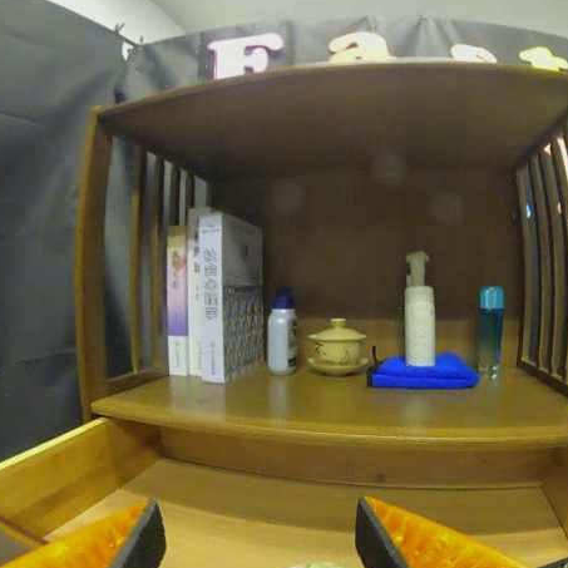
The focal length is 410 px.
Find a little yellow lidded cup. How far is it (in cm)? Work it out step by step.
Pixel: (339, 346)
Edges: (305, 346), (366, 346)
Span in pixels = 366 − 305 = 61 px
True span ≈ 8.6 cm
Depth = focal length × true span / span in pixels = 410 × 8.6 / 61 = 57.8 cm
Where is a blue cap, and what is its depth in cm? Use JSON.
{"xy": [284, 299], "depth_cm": 57.6}
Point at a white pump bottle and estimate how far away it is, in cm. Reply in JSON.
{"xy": [419, 312], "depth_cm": 55.3}
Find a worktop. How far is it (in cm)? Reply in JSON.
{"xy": [321, 401], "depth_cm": 43.0}
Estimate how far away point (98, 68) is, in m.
1.004
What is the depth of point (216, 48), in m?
1.116
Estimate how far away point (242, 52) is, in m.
1.096
